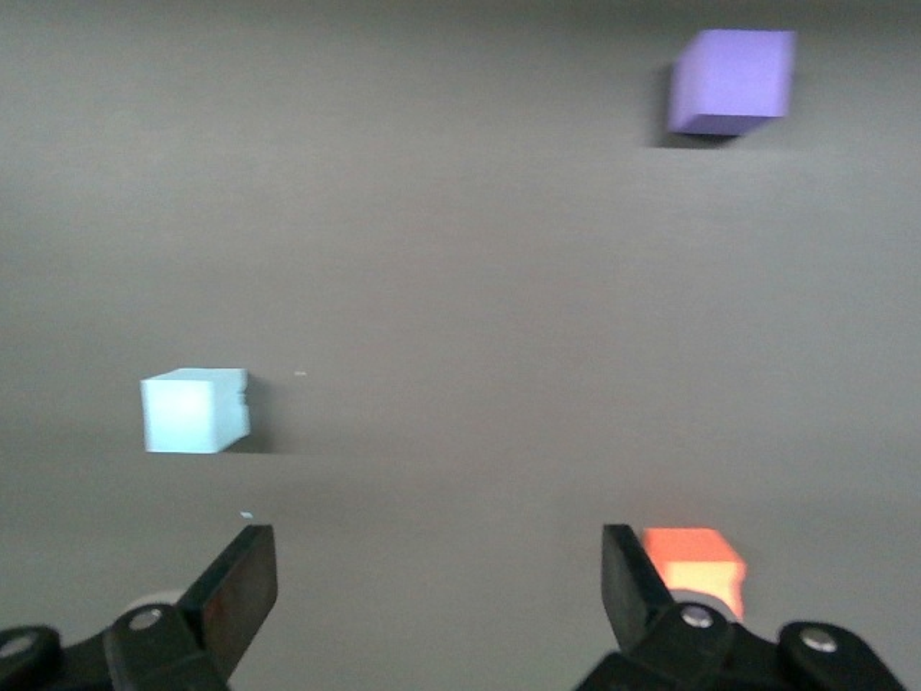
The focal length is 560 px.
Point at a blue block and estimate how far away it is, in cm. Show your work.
Position in the image: (194, 411)
Edge pixels: (143, 411), (249, 411)
Size in pixels = 249 − 143 = 106 px
Physical size ≈ 8.7 cm
Depth = focal length × physical size ÷ size in pixels = 560 × 8.7 ÷ 106 = 46.0 cm
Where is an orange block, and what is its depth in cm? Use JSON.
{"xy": [698, 566], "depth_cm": 46.3}
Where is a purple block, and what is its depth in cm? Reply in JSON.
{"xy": [733, 81], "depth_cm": 40.7}
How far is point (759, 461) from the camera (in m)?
0.51
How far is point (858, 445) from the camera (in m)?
0.50
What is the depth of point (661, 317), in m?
0.49
